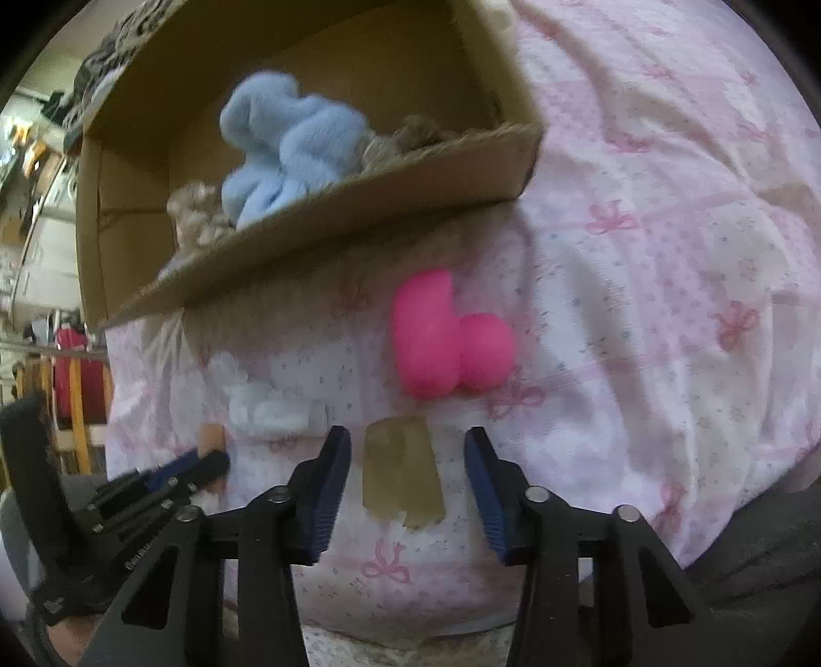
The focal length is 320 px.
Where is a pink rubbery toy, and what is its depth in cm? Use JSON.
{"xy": [440, 350], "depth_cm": 10.0}
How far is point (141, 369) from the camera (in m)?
0.241
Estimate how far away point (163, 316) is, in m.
0.226
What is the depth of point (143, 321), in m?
0.230
